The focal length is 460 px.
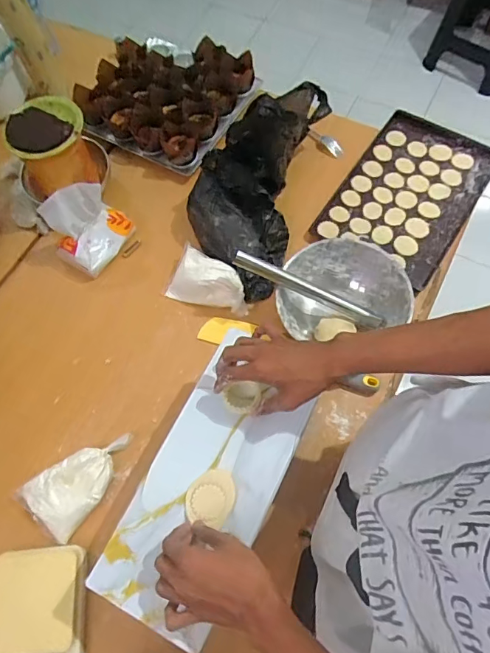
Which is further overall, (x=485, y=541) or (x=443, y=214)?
(x=443, y=214)

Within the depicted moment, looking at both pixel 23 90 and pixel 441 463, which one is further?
pixel 23 90

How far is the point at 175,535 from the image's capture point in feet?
1.767

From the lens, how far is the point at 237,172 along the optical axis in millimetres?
811

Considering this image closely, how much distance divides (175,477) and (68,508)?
21.3 centimetres

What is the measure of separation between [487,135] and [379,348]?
7.501 feet

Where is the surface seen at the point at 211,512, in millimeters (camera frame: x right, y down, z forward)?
(-42, 233, 575)

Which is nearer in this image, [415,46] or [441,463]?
[441,463]

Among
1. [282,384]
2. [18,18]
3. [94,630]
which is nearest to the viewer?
[282,384]

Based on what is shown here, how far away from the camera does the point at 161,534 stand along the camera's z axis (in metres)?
0.570

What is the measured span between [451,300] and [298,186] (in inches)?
42.90

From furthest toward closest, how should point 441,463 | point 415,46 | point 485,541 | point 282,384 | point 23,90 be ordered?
1. point 415,46
2. point 23,90
3. point 282,384
4. point 441,463
5. point 485,541

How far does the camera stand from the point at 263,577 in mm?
463

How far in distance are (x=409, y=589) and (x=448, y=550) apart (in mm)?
92

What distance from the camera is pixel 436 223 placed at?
0.885 meters

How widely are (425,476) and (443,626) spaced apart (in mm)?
104

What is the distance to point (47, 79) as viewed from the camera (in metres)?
0.978

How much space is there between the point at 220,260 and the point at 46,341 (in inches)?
13.63

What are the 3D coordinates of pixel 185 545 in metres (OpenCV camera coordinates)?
(-0.068, 0.250, 0.526)

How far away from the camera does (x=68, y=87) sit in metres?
1.035

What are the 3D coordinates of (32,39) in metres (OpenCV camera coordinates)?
(-0.421, -0.569, 0.911)

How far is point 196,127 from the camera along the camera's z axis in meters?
0.932

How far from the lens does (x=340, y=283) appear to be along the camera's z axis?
0.832 m
